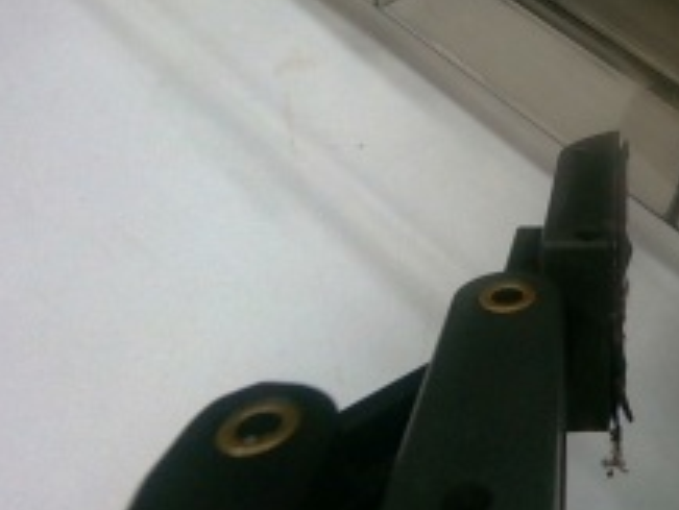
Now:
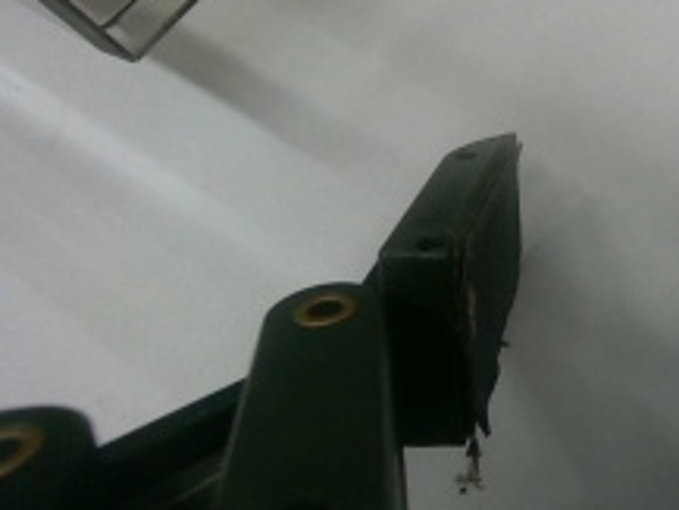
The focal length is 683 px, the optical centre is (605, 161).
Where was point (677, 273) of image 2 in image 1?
out of view
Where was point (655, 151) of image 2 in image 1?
out of view
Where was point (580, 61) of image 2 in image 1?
out of view
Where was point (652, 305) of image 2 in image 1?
out of view
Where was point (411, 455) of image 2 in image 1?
on the gripper
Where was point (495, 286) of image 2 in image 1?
on the gripper
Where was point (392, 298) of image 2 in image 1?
on the gripper
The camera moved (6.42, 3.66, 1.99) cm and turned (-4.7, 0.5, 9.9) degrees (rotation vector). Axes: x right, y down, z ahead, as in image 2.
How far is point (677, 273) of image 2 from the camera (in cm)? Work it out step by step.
Match in image 1: out of view, so can't triangulate
Estimated depth ≈ 10.9 cm
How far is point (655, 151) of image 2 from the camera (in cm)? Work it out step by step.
Match in image 1: out of view, so can't triangulate
Estimated depth ≈ 11.9 cm
